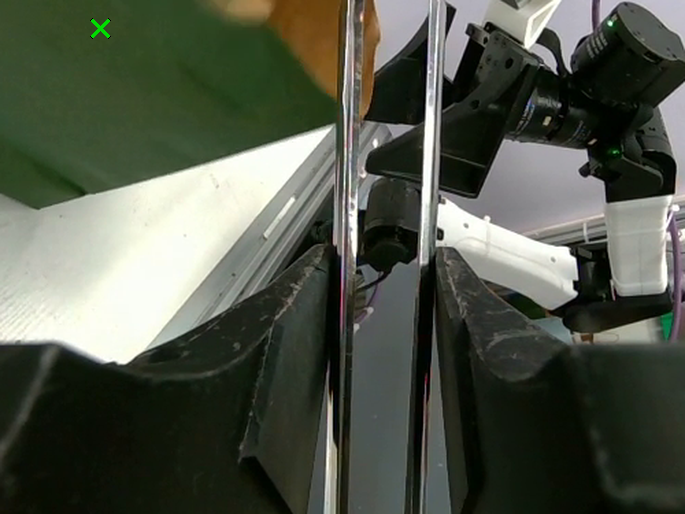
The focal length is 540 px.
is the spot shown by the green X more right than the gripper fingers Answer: No.
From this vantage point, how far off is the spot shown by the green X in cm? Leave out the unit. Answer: 22.8
